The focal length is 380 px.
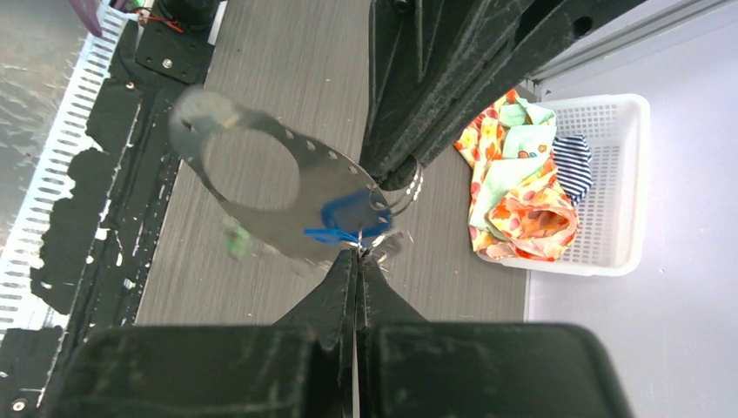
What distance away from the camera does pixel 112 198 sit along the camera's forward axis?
0.422 metres

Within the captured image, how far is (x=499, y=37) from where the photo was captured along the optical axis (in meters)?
0.115

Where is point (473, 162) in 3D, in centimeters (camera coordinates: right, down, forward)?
(21.1, -9.9, 72.7)

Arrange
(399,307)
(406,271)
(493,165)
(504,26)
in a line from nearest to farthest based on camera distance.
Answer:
1. (399,307)
2. (504,26)
3. (406,271)
4. (493,165)

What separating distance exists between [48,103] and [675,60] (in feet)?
3.257

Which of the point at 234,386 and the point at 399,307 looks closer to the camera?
the point at 234,386

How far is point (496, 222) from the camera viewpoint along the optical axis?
0.691 m

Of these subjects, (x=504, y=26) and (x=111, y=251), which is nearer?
(x=504, y=26)

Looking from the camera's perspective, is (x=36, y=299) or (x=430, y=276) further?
(x=430, y=276)

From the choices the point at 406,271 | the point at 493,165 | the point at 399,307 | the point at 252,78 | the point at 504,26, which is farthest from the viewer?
the point at 493,165

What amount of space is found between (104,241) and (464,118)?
435 mm

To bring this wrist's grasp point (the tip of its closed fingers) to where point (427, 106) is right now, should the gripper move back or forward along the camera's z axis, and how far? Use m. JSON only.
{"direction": "back", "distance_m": 0.028}

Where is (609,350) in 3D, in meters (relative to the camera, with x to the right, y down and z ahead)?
(0.441, 0.246, 0.670)

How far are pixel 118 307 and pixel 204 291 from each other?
91 mm

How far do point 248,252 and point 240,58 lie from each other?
0.268m

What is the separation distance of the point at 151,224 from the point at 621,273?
2.176 feet

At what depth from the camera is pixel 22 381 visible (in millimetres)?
364

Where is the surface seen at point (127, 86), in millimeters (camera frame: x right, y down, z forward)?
(-278, -149, 437)

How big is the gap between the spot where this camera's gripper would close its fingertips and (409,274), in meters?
0.503

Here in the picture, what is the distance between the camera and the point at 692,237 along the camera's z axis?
613 millimetres

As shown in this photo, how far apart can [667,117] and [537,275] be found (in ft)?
1.264

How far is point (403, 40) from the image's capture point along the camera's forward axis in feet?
0.472

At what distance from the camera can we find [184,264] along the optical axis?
1.494 ft

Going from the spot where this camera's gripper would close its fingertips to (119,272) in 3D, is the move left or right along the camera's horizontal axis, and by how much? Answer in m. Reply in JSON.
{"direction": "left", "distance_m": 0.271}

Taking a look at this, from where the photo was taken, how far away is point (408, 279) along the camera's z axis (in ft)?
2.086

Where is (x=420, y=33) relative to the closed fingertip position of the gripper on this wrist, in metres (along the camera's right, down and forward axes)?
(0.022, -0.080, -0.020)

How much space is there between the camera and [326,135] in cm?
58.2
